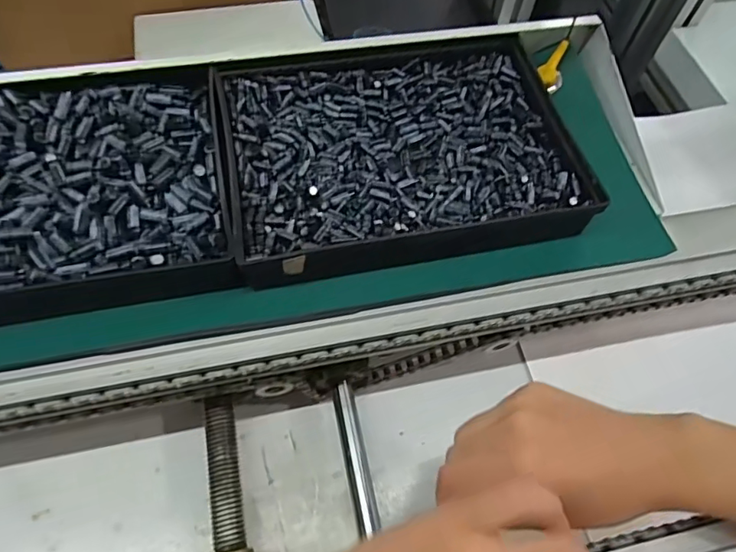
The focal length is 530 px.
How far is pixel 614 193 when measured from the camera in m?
0.378

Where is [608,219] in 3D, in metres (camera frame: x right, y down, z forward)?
(0.174, -0.041, 0.380)

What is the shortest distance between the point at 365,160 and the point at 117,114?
165mm

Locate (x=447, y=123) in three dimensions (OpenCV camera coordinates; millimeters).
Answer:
(57, -110, 380)

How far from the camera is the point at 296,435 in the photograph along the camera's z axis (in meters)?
0.392

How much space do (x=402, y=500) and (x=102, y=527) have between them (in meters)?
0.206

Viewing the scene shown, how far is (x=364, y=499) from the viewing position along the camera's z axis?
341 mm

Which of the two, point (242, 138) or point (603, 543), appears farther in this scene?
point (242, 138)

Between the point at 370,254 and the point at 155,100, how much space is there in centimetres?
18.6

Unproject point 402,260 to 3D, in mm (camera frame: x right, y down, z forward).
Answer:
(21, -9, 316)

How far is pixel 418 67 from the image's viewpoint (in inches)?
15.47

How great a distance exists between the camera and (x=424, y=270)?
16.88 inches

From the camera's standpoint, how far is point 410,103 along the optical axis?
38.1 centimetres

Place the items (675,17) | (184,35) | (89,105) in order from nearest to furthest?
(89,105) → (184,35) → (675,17)

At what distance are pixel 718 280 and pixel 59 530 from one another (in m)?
0.478

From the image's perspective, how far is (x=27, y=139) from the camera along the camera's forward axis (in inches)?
12.87

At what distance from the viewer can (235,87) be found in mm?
368

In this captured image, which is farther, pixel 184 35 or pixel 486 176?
pixel 184 35

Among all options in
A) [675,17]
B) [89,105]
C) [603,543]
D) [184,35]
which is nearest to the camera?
[603,543]

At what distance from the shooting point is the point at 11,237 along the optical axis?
11.58 inches

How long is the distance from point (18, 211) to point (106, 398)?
12.5cm

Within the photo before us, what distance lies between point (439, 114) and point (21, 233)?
0.914 ft

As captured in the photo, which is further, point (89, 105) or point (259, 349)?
point (89, 105)
